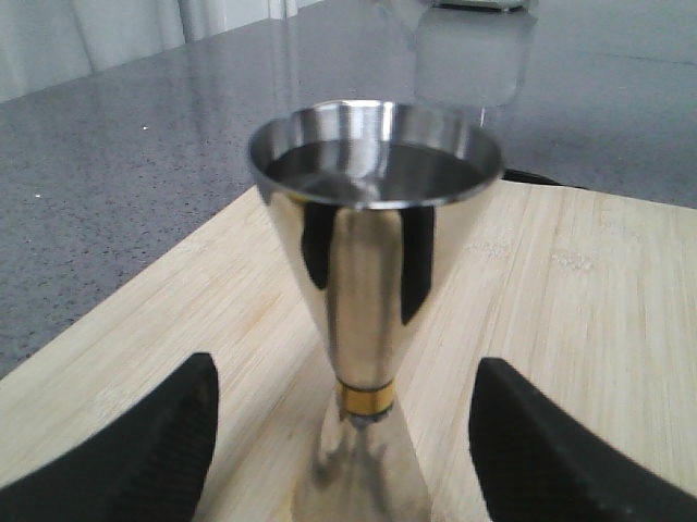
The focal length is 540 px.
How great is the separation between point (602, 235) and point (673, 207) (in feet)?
0.209

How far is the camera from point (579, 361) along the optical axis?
0.213 meters

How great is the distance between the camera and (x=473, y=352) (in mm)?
216

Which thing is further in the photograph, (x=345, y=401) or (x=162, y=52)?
(x=162, y=52)

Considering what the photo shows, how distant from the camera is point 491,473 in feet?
0.340

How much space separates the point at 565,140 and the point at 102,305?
377mm

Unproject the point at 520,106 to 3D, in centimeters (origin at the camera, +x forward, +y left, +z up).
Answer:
(52.4, -16.6, 12.9)

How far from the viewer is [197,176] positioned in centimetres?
38.6

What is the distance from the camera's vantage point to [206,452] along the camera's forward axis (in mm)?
106

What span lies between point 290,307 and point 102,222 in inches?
6.33

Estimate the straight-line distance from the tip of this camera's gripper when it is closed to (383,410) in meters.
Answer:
0.025

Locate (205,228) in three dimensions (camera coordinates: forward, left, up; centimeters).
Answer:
(29.1, 7.8, 0.5)

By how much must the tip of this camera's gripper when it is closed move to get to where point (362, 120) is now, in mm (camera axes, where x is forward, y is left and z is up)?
(7, -3, 60)

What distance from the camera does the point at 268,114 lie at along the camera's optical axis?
49.5 centimetres

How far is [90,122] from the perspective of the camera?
47.3cm

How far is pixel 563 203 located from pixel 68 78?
51.5 centimetres

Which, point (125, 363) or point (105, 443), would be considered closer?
point (105, 443)

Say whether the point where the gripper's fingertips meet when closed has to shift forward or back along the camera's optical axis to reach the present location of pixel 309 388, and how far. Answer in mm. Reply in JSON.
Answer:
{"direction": "forward", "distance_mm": 84}

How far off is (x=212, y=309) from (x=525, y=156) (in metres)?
0.290

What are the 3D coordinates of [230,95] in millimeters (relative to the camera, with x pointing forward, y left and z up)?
(541, 119, 145)

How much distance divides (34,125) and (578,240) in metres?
0.440

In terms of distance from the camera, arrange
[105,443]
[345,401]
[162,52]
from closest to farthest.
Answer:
1. [105,443]
2. [345,401]
3. [162,52]

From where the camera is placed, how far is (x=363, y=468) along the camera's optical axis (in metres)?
0.159

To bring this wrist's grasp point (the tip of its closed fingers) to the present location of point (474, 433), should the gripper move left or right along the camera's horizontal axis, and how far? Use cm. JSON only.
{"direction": "right", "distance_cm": 2.7}

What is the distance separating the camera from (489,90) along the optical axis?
56.2 cm

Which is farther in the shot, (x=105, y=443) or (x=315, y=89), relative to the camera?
(x=315, y=89)

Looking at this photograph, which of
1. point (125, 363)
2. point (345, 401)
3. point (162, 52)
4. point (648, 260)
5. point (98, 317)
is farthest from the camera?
point (162, 52)
